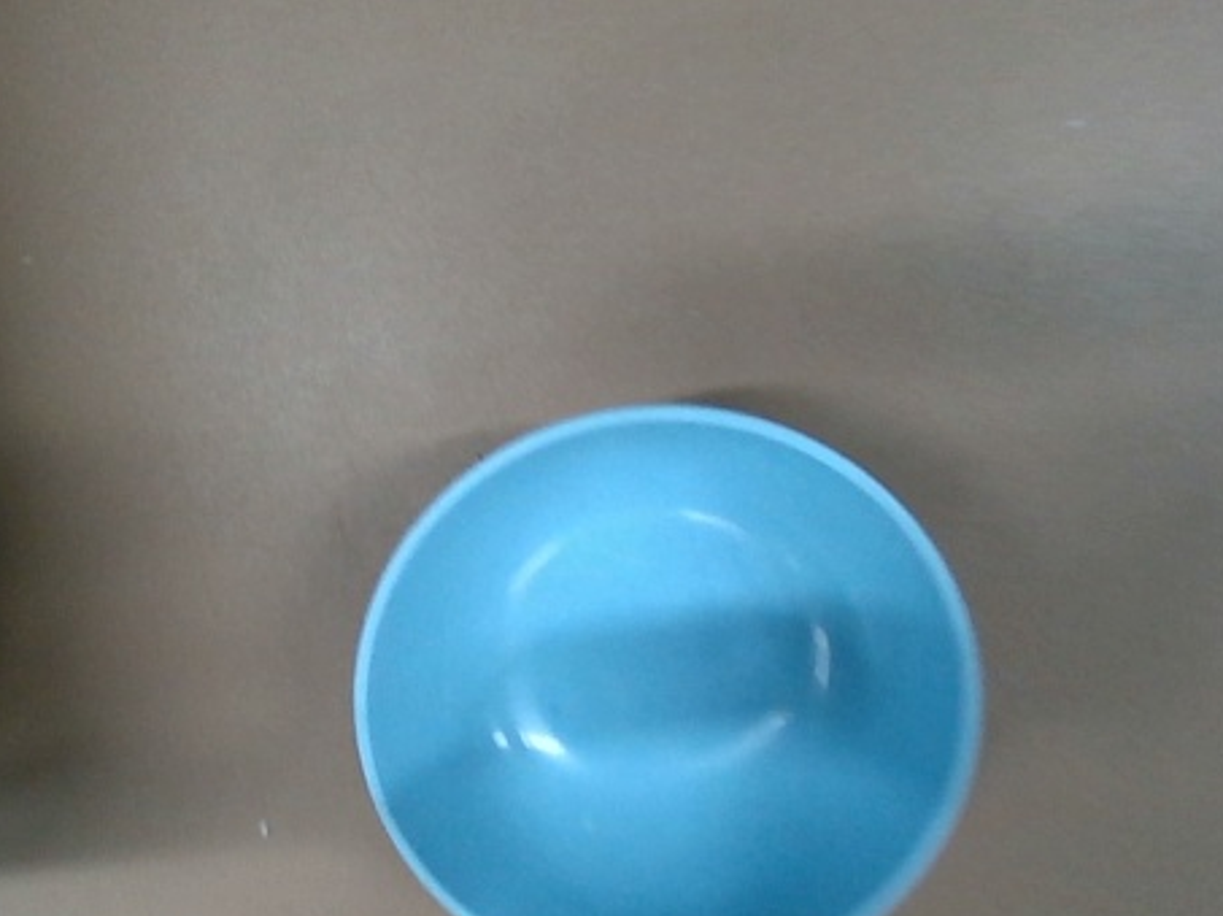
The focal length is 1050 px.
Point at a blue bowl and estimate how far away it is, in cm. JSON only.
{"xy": [670, 663], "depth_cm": 25.9}
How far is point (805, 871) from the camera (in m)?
0.247
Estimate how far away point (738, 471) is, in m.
0.232
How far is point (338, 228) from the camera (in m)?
0.251
